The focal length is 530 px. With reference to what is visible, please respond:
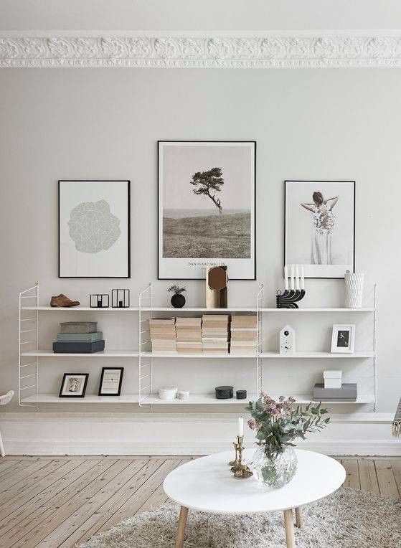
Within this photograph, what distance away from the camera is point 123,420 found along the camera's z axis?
4148 millimetres

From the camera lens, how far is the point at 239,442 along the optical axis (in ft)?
8.43

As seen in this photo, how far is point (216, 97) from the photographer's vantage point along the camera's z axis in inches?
164

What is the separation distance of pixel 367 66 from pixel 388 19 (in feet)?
1.26

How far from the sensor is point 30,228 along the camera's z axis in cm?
421

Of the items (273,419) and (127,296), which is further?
(127,296)

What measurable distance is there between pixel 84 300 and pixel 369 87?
278 cm

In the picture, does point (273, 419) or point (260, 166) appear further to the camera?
point (260, 166)

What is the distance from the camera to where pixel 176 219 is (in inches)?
164

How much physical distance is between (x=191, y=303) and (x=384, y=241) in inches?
61.9

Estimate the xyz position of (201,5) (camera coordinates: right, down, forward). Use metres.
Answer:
(0.01, -1.83, 3.62)

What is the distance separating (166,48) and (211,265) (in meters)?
1.72

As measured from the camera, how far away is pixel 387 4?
3602 mm

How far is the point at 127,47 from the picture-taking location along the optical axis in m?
4.12

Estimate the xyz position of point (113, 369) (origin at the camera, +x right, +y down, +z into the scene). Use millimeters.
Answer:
(-682, 746, 4184)

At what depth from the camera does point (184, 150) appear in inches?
164

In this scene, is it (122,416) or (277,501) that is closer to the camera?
(277,501)

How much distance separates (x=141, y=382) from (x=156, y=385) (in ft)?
0.40

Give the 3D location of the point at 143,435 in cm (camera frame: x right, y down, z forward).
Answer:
(-44, 125, 412)

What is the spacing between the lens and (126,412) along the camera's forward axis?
13.7 ft

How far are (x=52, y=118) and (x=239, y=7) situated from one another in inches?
64.9
